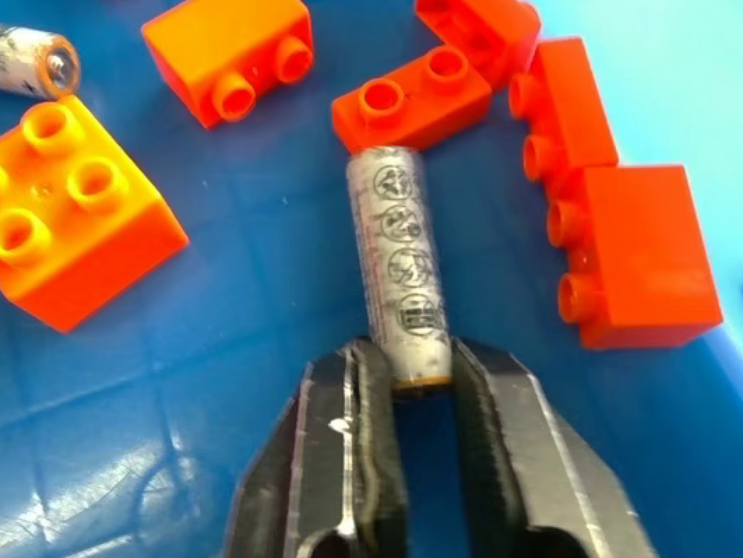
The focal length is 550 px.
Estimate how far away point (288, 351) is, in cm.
10.4
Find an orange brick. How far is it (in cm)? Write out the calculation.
Pixel: (56, 211)
Edges: (3, 136), (116, 292)
Size in the image = √((116 − 3)² + (292 − 136)²) = 193 px
Actual size ≈ 3.5 cm
Distance from the camera = focal length × actual size ÷ size in the image = 550 × 3.5 ÷ 193 = 10.0 cm
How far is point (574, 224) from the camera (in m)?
0.10
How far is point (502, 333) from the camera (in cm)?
10.3
